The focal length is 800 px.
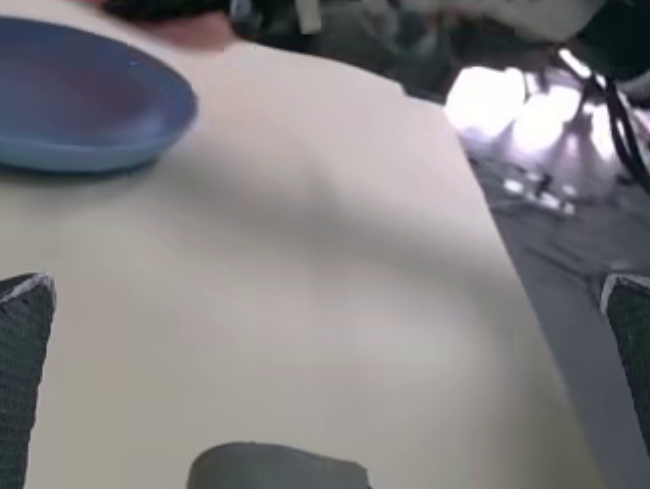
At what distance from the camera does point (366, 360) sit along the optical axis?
0.359 meters

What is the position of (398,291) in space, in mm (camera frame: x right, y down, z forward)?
(38, 24, 419)

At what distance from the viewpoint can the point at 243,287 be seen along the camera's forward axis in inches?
14.88

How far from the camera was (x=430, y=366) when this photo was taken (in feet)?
1.217

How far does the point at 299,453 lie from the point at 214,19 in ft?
0.879

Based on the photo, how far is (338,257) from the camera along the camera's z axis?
431mm

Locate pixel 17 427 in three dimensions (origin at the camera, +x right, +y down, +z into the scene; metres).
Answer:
(-0.034, 0.020, 0.086)

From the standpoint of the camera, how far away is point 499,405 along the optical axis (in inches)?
14.26

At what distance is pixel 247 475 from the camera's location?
23.6 centimetres

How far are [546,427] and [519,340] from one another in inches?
2.50

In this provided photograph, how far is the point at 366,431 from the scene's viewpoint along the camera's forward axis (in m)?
0.317

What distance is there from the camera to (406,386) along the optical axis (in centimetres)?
35.2

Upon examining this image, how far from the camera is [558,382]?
0.393 m

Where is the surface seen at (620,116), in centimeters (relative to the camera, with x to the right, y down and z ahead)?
(15.4, -6.8, 42.8)

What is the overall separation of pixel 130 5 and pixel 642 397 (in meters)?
0.393

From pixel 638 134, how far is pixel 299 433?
0.257m

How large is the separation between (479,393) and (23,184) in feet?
0.802

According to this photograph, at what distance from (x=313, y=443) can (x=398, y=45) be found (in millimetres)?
689
